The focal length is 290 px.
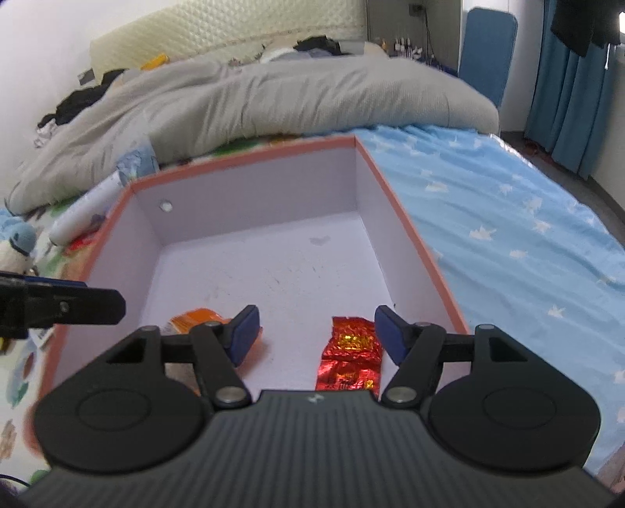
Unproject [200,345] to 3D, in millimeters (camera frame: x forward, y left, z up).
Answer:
(77, 34, -30)

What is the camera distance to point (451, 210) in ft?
1.28

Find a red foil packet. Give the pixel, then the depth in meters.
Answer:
[351,358], 0.236 meters

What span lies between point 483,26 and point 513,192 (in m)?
1.24

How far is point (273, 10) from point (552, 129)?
1.95 m

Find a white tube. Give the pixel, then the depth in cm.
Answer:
(84,213), 41.5 cm

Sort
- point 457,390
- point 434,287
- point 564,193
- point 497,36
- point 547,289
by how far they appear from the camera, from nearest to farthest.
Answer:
1. point 457,390
2. point 434,287
3. point 547,289
4. point 564,193
5. point 497,36

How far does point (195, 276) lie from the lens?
0.35 m

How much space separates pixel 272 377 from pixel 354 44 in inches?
60.19

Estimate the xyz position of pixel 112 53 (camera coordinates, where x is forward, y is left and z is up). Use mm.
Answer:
(1201, 1304, 1204)

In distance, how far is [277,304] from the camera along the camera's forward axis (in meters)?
0.31

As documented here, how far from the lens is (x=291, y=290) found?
1.065 feet

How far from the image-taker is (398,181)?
1.476 ft

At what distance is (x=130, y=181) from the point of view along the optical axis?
0.45 m

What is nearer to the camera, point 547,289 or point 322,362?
point 322,362

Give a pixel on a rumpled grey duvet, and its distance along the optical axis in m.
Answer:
[273,97], 0.568 m

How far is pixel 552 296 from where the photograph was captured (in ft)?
0.87

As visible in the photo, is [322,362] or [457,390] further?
[322,362]

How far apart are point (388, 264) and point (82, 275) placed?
0.31 m

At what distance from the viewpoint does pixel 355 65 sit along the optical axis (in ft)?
2.24
